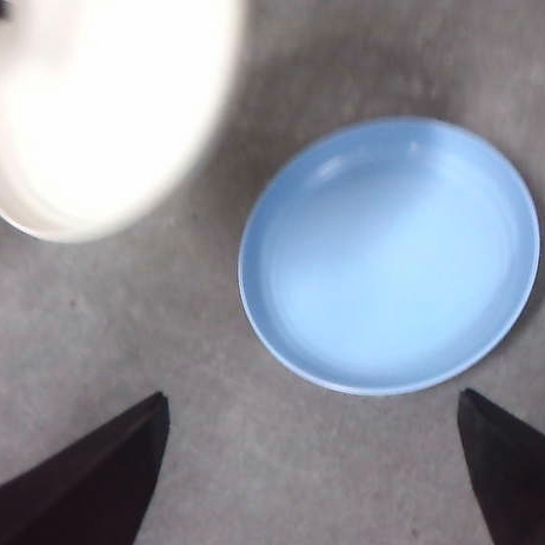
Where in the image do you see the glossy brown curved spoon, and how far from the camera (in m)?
This photo doesn't show any glossy brown curved spoon.
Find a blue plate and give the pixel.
(389, 252)
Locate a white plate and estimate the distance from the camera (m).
(98, 106), 0.295 meters
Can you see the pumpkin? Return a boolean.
False
